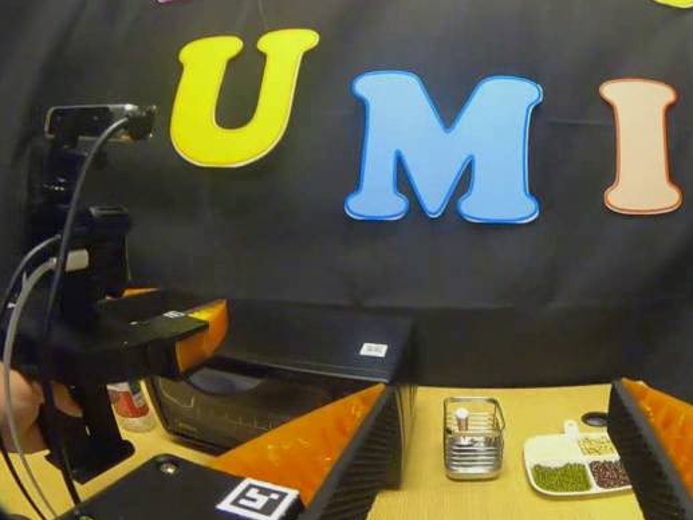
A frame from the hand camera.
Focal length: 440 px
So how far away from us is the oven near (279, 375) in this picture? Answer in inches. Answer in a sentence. Seen from the camera, the oven near (279, 375) lies at a depth of 17.9 inches.
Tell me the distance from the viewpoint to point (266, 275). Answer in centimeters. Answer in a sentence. Point (266, 275) lies at roughly 82.6 centimeters from the camera.
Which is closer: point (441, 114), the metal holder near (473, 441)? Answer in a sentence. When point (441, 114) and the metal holder near (473, 441) are compared by distance to the camera, the closer is the metal holder near (473, 441).
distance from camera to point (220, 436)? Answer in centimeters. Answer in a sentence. Along the camera's viewing axis, point (220, 436) is 50.2 centimeters out.
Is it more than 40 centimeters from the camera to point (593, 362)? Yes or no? Yes
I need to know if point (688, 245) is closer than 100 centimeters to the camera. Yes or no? Yes
